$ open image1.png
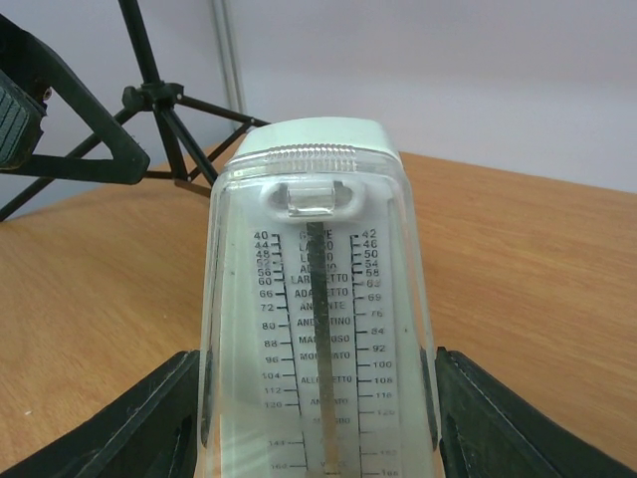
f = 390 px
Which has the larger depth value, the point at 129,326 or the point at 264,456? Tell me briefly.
The point at 129,326 is further away.

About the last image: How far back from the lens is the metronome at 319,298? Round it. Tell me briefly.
Looks like 8 centimeters.

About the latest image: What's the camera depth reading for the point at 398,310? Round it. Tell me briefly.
Close to 8 centimeters.

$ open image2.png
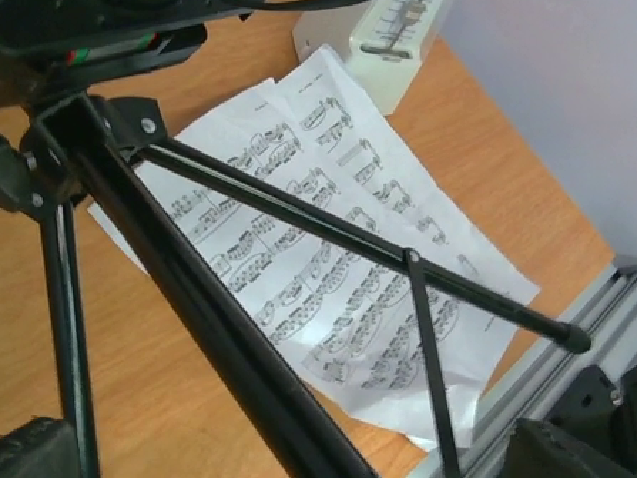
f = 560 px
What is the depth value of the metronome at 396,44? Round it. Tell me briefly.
About 50 centimeters from the camera.

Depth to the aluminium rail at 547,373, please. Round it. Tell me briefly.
Roughly 51 centimeters from the viewpoint.

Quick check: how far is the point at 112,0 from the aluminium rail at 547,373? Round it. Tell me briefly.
Looks like 48 centimeters.

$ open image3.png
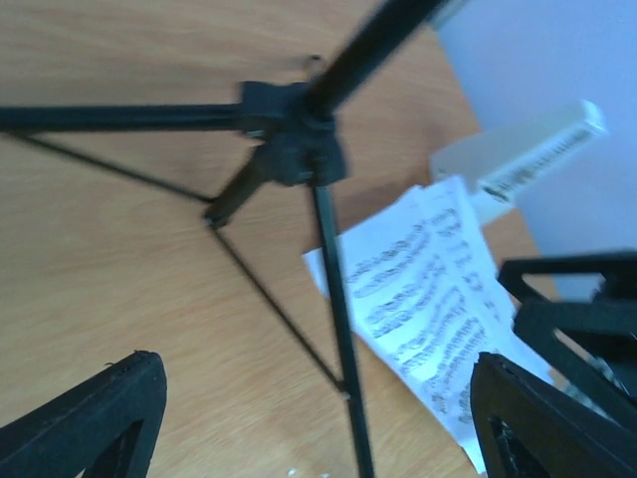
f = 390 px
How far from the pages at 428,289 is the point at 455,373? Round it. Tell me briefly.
The distance is about 10 centimeters.

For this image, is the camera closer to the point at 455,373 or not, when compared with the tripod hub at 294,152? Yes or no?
No

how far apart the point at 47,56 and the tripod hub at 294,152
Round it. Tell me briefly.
Around 26 centimeters.

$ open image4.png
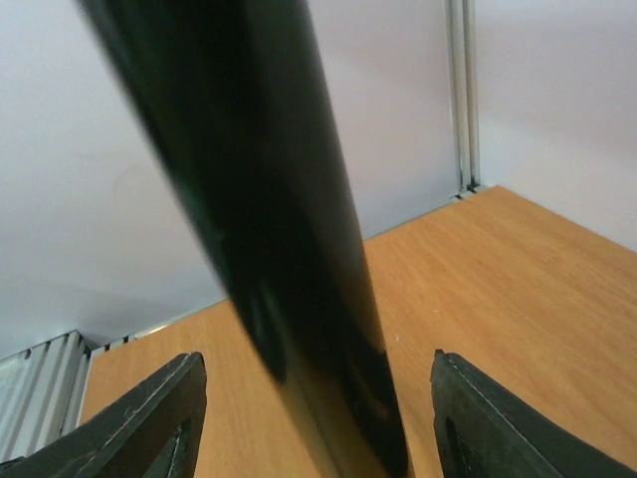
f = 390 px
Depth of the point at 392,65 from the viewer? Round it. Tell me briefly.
I'd say 59 centimeters.

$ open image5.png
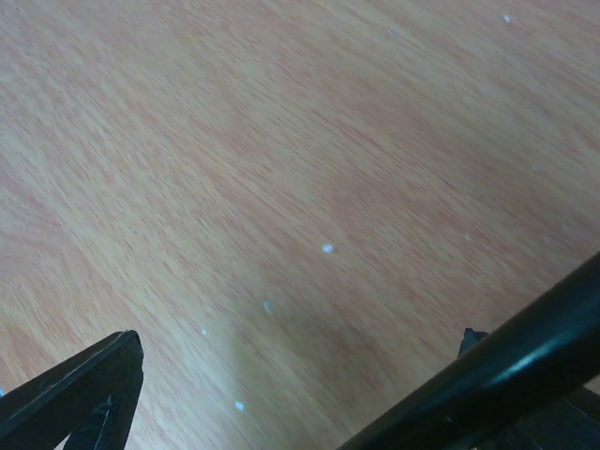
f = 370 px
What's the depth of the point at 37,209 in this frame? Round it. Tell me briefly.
Around 16 centimeters.

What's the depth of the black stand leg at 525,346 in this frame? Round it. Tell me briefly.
The black stand leg at 525,346 sits about 5 centimeters away.

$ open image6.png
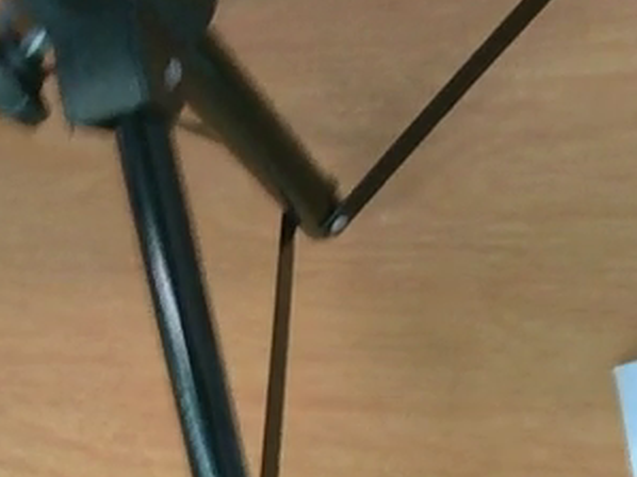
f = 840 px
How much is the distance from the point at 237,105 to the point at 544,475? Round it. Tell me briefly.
Roughly 15 centimeters in a straight line.

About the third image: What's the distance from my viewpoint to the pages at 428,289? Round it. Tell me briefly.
It's roughly 43 centimeters from the lens.

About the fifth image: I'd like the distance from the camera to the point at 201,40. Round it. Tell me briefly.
Depth: 17 centimeters.

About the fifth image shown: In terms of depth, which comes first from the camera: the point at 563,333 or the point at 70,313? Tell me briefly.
The closer one is the point at 563,333.

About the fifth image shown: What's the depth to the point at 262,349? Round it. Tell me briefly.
13 centimeters.

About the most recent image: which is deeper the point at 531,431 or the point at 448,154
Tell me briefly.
The point at 448,154, I'd say.

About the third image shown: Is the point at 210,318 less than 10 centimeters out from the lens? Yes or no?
No

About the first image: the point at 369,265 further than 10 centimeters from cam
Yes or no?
No

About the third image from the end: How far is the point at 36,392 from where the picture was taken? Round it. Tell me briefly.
About 53 centimeters from the camera.

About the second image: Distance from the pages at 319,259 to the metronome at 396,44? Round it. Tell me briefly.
Close to 21 centimeters.

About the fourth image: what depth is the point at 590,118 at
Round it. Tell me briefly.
Roughly 46 centimeters.

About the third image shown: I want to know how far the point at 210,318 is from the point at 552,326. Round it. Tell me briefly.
23 centimeters

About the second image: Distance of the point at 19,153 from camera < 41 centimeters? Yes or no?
Yes

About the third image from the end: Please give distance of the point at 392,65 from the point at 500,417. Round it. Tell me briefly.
That's roughly 61 centimeters.

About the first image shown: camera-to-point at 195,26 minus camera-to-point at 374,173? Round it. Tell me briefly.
The point at 195,26 is 66 centimeters farther back.

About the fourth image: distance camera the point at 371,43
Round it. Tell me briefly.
The point at 371,43 sits about 56 centimeters away.

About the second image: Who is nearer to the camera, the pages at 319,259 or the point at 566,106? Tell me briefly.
The pages at 319,259 are closer.

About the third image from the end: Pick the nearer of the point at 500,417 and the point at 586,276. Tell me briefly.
The point at 500,417 is closer to the camera.

